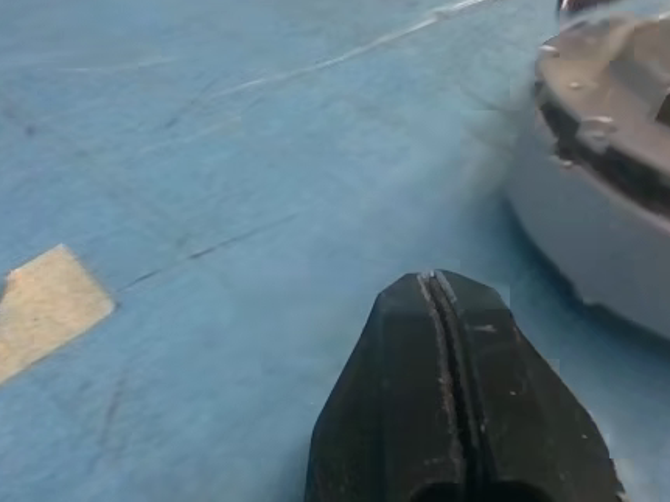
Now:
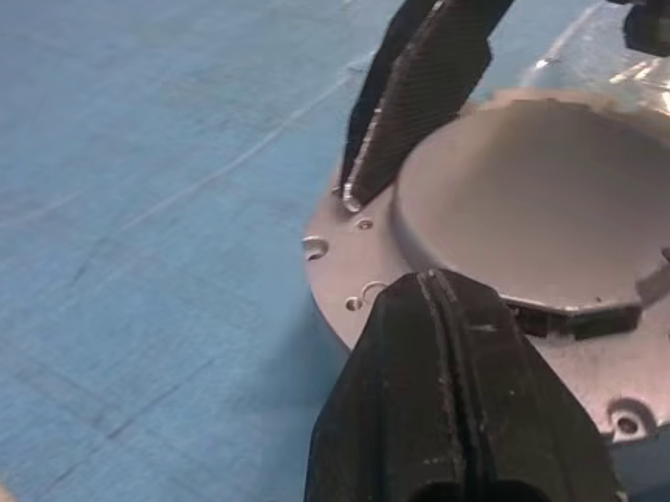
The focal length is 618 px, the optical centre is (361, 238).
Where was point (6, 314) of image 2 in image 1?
[99, 141]
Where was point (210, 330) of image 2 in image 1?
[292, 191]
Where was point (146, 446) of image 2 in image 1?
[226, 269]
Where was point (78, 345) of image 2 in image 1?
[166, 179]
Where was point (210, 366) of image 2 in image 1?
[290, 219]
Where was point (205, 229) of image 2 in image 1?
[292, 111]
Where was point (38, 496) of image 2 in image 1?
[121, 288]
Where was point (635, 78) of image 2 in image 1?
out of view
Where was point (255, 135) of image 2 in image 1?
[344, 47]
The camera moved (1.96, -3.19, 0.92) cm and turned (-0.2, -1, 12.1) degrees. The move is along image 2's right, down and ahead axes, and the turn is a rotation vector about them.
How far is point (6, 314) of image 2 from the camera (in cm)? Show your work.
Match in image 1: (99, 141)
Lens distortion: small
Corrected for the turn = (99, 141) rotated by (0.2, 1, -12.1) degrees = (97, 195)
Disparity in y = 195 - 314 = -119 px
Pixels from centre = 195 - 238 = -43 px
Depth = (focal length * move down - pixels from centre * move ahead) / disparity = (618 * (-3.19) - (-43) * 0.92) / (-119) = (-1971.42 - (-39.56)) / (-119) = -1931.86 / (-119) = 16.2 cm
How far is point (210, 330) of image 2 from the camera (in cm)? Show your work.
Match in image 1: (292, 191)
Lens distortion: small
Corrected for the turn = (292, 191) rotated by (0.2, 1, -12.1) degrees = (294, 203)
Disparity in y = 203 - 330 = -127 px
Pixels from centre = 203 - 238 = -35 px
Depth = (focal length * move down - pixels from centre * move ahead) / disparity = (618 * (-3.19) - (-35) * 0.92) / (-127) = (-1971.42 - (-32.2)) / (-127) = -1939.22 / (-127) = 15.3 cm
